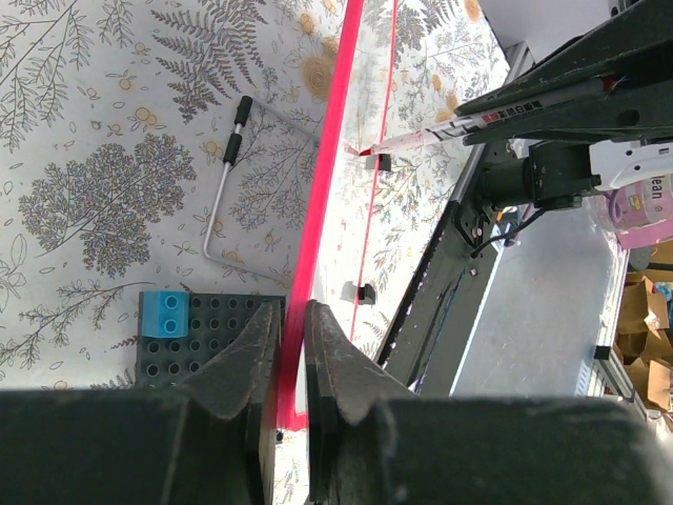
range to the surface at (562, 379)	80 cm.
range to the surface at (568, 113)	21 cm.
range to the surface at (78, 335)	29 cm.
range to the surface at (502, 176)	63 cm.
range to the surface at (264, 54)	42 cm.
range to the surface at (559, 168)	55 cm.
